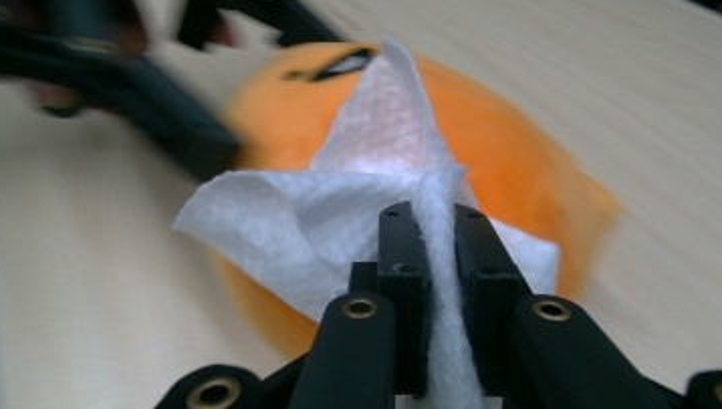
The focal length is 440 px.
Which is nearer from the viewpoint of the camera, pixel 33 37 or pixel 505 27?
pixel 33 37

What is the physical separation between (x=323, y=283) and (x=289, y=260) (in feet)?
0.034

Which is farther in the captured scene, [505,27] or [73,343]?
[505,27]

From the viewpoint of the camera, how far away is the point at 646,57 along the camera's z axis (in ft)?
1.130

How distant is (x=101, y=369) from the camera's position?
171 mm

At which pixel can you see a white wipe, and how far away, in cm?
(362, 194), 11.1 cm

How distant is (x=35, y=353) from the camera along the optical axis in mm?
175

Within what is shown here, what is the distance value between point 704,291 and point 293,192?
0.678ft

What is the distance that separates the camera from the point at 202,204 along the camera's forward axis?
0.116 metres

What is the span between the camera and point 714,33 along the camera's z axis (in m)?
0.379

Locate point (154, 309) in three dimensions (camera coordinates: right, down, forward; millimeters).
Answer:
(-87, 44, 188)

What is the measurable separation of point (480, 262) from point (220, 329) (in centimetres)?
13.7

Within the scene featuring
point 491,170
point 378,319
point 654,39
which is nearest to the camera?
point 378,319

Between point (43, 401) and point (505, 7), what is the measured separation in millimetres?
424

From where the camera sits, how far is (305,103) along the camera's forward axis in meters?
0.126

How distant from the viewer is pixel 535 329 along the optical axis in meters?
0.063

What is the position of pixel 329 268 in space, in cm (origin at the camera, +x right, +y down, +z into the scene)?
(-0.7, 1.6, 10.7)

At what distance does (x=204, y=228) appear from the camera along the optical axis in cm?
12.0
